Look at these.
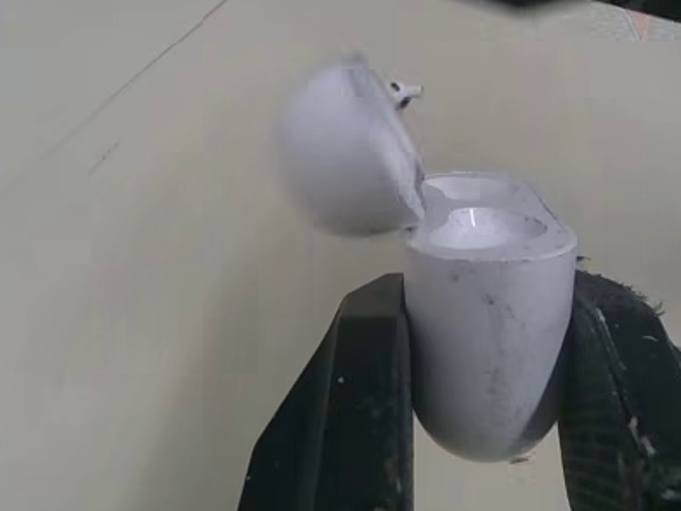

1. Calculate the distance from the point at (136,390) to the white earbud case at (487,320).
Close to 0.179 m.
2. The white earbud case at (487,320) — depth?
The white earbud case at (487,320) sits about 0.072 m away.
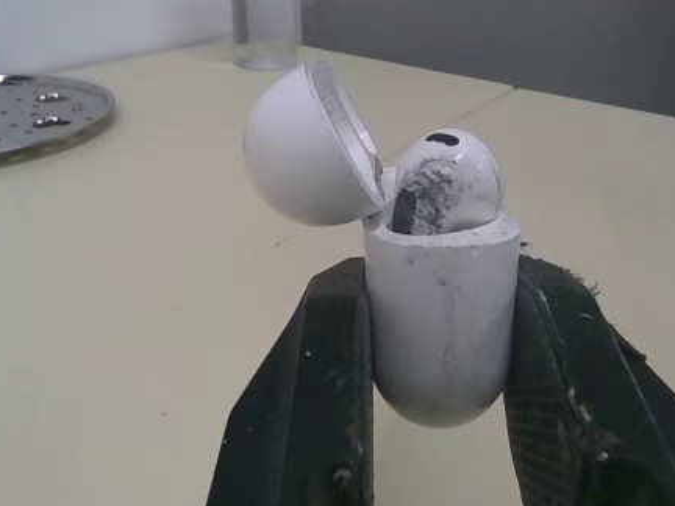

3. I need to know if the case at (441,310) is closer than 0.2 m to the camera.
yes
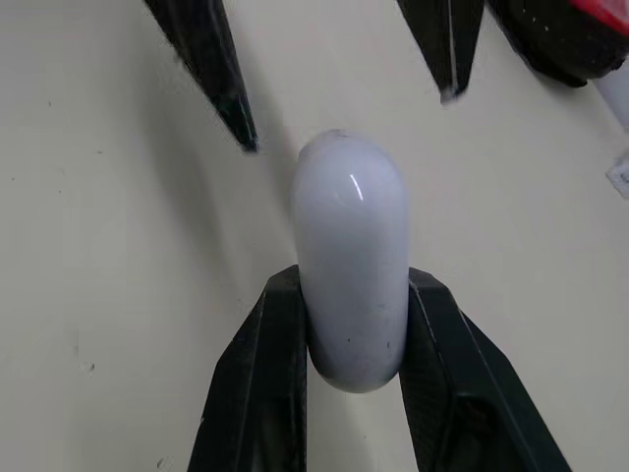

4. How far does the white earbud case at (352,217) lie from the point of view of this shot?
I'd estimate 0.063 m.
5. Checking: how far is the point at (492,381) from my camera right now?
I'd estimate 0.060 m.
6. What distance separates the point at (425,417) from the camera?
Somewhere near 0.065 m.
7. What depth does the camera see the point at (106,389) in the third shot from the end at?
I'd estimate 0.226 m.
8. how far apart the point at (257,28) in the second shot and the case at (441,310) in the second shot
Best guess: 0.641 m.
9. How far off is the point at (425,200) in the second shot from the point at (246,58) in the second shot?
It's about 0.648 m.
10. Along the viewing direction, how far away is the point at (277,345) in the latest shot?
It's 0.063 m away.
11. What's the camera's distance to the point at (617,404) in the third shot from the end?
Close to 0.062 m.
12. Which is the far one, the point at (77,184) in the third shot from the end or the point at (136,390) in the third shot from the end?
The point at (77,184) in the third shot from the end, I'd say.
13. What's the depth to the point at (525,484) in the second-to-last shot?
The point at (525,484) in the second-to-last shot sits about 0.075 m away.
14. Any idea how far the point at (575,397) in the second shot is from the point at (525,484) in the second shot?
Around 0.018 m.
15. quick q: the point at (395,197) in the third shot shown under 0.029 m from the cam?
no
